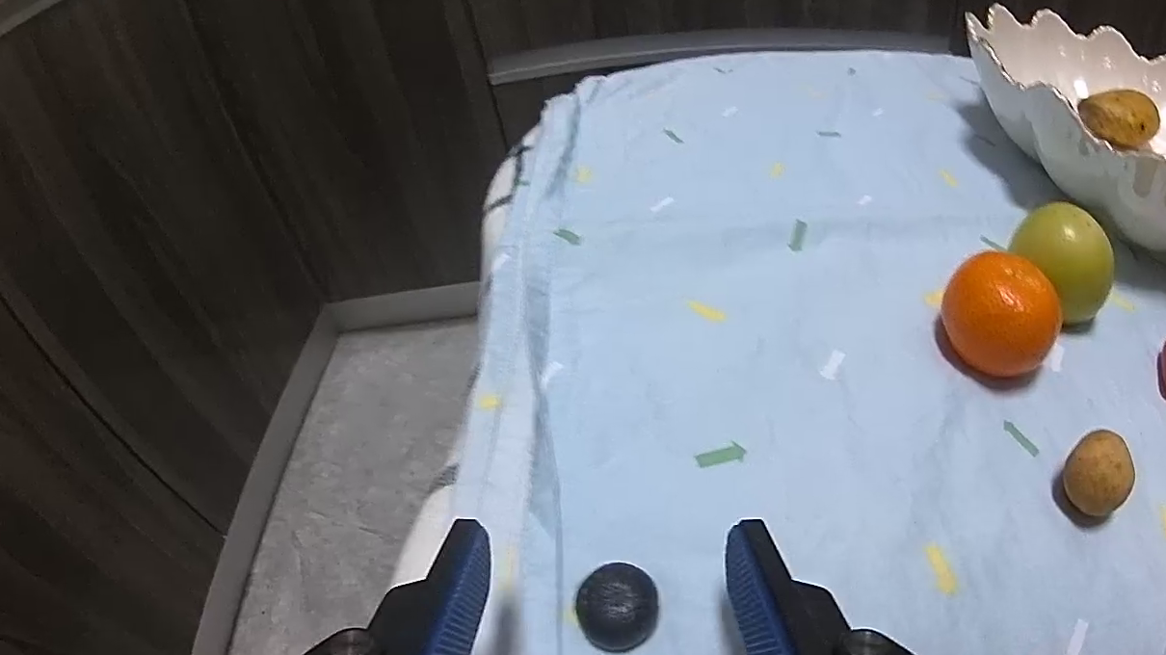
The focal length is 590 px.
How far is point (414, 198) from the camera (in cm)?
77.3
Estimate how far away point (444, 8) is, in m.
0.566
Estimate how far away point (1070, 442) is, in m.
0.151
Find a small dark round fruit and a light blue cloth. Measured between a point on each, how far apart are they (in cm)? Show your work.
Small dark round fruit: at (617, 607), depth ≈ 13.4 cm
Light blue cloth: at (808, 326), depth ≈ 19.8 cm
Difference in the image plane ≈ 10.0 cm
Depth difference = 19.8 - 13.4 = 6.4 cm
Distance = √(difference in the image plane² + depth difference²) = √(10.0² + 6.4²) = 11.9 cm
